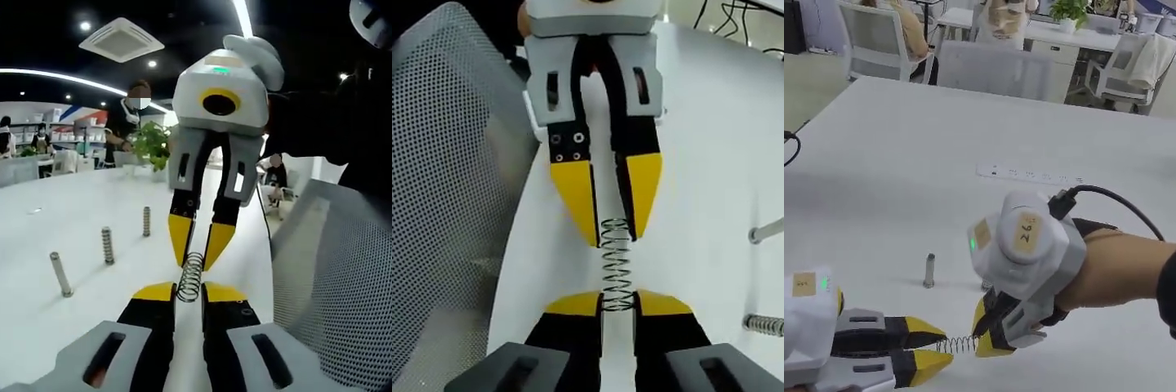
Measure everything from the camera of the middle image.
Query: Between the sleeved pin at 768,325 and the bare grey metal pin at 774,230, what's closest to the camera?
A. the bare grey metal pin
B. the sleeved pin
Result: B
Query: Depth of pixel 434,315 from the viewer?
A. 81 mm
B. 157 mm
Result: B
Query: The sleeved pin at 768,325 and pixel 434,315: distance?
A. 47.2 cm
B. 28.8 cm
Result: B
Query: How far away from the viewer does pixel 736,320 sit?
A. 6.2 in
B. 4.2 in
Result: A
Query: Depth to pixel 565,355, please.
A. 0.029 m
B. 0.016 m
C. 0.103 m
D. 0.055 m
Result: D
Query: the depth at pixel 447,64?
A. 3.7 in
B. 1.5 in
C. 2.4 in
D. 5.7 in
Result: D
